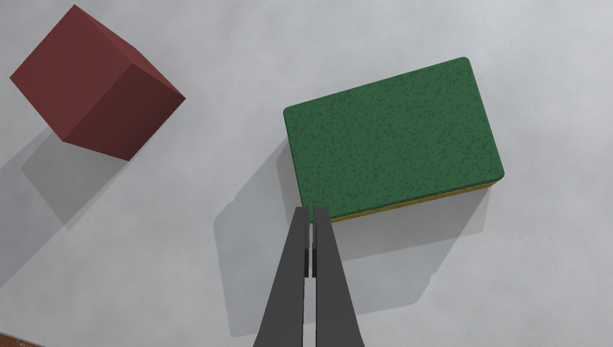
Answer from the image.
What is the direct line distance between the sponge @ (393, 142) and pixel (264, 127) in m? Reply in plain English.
Between the sponge @ (393, 142) and pixel (264, 127), the distance is 0.090 m.
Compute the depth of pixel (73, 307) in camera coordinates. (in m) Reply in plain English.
Along the camera's viewing axis, pixel (73, 307) is 0.281 m out.
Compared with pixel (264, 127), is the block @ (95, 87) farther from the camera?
no
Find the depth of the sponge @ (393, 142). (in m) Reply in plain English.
From the lens, the sponge @ (393, 142) is about 0.219 m away.
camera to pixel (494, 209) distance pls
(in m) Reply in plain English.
From where the picture was taken, pixel (494, 209) is about 0.232 m away.
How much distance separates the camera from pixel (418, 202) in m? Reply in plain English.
Relative to the camera, pixel (418, 202) sits at a depth of 0.231 m.
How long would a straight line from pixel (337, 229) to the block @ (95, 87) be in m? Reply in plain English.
The block @ (95, 87) lies at a distance from pixel (337, 229) of about 0.158 m.
